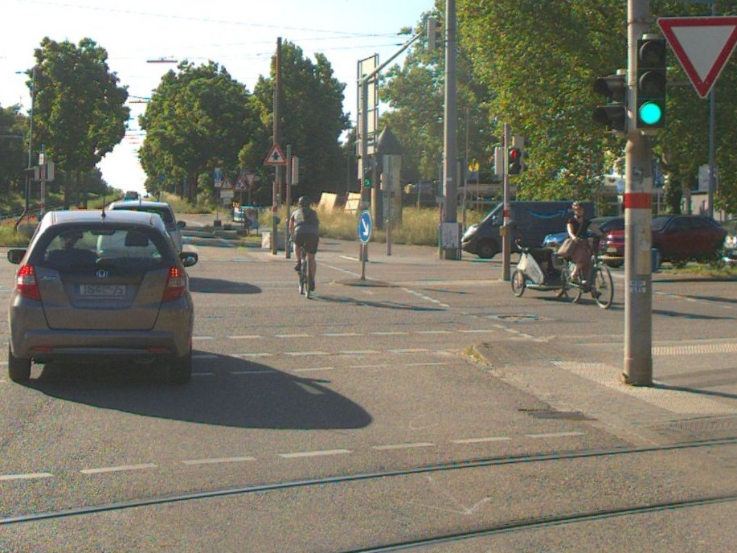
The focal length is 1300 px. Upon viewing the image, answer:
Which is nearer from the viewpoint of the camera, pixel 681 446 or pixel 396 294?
pixel 681 446

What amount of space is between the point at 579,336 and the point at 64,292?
29.0 feet

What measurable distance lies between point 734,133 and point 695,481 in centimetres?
5411

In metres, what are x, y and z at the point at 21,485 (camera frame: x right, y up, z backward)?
(-2.03, -1.17, -7.52)

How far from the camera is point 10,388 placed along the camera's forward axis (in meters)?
11.3

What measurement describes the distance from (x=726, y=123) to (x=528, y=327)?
4111cm

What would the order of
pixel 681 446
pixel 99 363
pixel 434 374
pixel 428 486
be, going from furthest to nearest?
pixel 434 374 → pixel 99 363 → pixel 681 446 → pixel 428 486

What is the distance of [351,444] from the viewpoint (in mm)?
9209

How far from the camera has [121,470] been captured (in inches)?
317

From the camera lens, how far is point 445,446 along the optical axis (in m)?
9.23

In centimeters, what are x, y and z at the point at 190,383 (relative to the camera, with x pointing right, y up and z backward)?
(-155, -90, -1131)

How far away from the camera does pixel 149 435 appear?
30.6 ft

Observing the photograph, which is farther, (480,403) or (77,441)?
(480,403)

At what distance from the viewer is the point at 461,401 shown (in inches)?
456

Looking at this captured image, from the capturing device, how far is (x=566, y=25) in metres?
57.8

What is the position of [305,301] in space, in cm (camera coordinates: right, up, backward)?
(-107, -42, -2232)

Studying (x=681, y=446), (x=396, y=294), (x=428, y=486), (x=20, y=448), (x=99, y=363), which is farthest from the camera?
(x=396, y=294)

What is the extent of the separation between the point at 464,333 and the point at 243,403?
7116 mm

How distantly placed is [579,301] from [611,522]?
17061mm

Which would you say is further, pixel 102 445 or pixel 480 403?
pixel 480 403

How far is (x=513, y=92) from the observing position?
60006 millimetres

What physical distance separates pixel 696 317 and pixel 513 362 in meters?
7.85

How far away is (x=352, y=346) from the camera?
15880 millimetres
